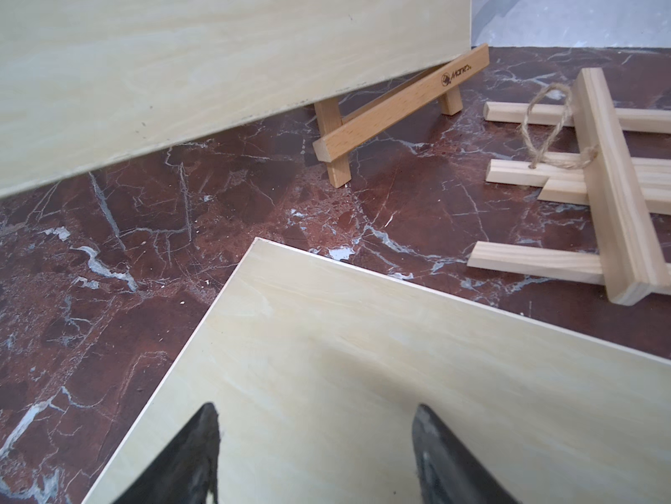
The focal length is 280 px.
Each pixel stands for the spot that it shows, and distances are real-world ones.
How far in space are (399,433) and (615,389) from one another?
0.115 metres

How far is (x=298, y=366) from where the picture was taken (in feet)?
0.609

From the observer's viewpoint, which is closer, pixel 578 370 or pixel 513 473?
pixel 513 473

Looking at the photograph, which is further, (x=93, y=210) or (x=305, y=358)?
(x=93, y=210)

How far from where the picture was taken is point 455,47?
27.6 cm

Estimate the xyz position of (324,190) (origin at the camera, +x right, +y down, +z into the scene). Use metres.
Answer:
(-0.013, -0.058, 0.290)

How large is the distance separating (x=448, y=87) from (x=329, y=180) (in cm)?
13.8

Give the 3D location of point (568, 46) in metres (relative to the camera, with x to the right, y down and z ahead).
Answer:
(0.304, -0.251, 0.402)

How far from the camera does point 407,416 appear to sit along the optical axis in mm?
163

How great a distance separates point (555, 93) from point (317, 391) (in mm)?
379

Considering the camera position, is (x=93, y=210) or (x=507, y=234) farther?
(x=93, y=210)

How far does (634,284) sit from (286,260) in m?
0.214

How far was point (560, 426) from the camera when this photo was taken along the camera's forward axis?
6.09 inches

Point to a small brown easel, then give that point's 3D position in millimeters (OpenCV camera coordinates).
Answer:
[398, 110], at (55, -119, 261)

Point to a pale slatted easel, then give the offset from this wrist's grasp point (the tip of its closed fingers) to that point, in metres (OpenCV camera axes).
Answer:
(616, 175), offset (0.192, -0.098, 0.110)

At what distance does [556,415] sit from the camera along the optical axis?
158 millimetres

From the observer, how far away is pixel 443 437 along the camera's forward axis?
3.10 inches

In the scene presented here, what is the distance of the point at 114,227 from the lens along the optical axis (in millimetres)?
303

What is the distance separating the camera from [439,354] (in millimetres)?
181
